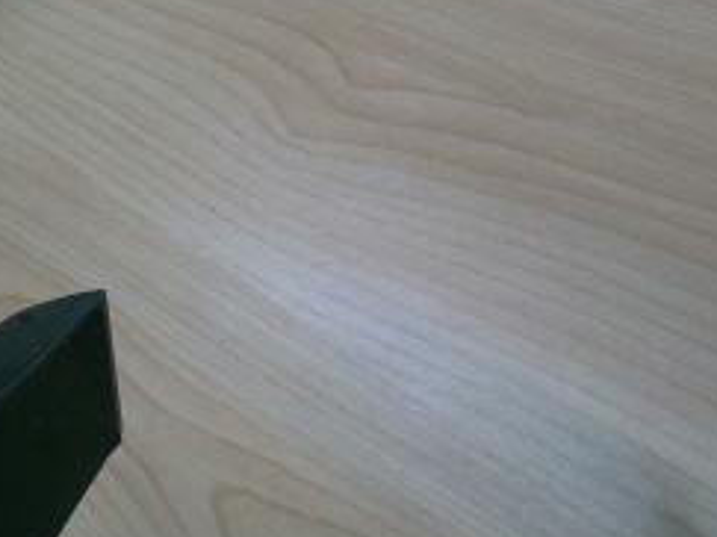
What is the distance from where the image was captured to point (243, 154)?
20.0 centimetres

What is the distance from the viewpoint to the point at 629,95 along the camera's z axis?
0.584 ft

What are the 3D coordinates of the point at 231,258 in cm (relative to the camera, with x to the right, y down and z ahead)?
(-3.6, -0.3, 18.1)

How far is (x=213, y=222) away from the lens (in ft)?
0.619

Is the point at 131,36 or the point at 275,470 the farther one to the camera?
the point at 131,36

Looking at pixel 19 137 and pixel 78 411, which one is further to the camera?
pixel 19 137

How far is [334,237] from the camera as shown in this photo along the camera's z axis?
0.176m

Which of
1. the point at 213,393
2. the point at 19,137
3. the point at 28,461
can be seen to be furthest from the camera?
the point at 19,137

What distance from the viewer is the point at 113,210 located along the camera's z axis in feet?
0.657

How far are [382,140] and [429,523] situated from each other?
4.23 inches

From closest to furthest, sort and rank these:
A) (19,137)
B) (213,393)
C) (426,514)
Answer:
(426,514) < (213,393) < (19,137)

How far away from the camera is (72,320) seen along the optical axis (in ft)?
0.268

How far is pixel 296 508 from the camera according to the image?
0.142 meters

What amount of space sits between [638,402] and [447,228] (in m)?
0.063

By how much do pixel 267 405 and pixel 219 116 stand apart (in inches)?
4.04

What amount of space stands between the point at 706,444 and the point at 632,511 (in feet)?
0.069

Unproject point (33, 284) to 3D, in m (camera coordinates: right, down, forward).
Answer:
(-0.097, 0.005, 0.192)

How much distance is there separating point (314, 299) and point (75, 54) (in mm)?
156

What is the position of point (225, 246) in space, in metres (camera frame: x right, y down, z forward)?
(-0.038, -0.006, 0.183)

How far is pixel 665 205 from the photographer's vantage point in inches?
6.24

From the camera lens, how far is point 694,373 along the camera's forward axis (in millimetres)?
137

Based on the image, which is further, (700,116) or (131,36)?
(131,36)
